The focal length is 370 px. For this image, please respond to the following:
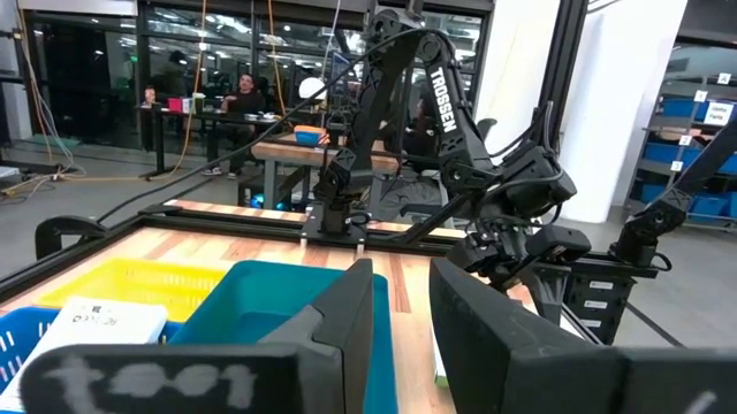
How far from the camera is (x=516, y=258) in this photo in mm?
435

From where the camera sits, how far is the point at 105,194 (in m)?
3.710

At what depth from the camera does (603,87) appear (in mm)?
3603

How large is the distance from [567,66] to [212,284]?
65.3cm

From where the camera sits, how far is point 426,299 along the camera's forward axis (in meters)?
0.570

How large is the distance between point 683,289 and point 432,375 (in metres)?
3.603

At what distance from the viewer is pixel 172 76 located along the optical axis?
4454 mm

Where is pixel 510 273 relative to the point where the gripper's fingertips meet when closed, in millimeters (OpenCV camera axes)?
(156, 56, 335)

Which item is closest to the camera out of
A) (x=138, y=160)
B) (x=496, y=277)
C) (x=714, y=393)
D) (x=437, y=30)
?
(x=714, y=393)

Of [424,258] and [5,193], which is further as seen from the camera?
[5,193]

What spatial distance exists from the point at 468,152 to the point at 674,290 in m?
3.411

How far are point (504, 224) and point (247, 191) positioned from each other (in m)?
2.757

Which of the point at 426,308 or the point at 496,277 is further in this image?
the point at 426,308

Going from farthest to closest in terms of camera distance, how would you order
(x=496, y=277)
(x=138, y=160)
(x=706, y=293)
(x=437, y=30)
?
1. (x=138, y=160)
2. (x=706, y=293)
3. (x=437, y=30)
4. (x=496, y=277)

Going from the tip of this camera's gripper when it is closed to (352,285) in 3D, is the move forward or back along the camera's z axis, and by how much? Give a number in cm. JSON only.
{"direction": "back", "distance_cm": 2.5}

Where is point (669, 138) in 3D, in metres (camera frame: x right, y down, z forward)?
(3.037, -0.732, 3.758)

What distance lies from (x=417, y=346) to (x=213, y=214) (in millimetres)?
557

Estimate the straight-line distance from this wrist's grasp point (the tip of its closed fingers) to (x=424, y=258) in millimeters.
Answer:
633

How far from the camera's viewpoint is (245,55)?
14.161ft

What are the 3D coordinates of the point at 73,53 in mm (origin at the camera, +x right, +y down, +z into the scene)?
(-3680, -1935, 4543)

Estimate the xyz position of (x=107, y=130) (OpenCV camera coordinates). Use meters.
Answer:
(-3.446, -1.043, 4.816)

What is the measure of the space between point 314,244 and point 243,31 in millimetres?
4330

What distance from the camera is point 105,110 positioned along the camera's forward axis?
474.7cm

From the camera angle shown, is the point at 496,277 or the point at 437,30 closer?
the point at 496,277

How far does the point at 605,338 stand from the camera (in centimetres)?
78.0

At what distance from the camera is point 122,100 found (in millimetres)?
4711

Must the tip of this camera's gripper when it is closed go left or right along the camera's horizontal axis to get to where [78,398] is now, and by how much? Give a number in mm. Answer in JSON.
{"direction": "left", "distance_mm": 39}
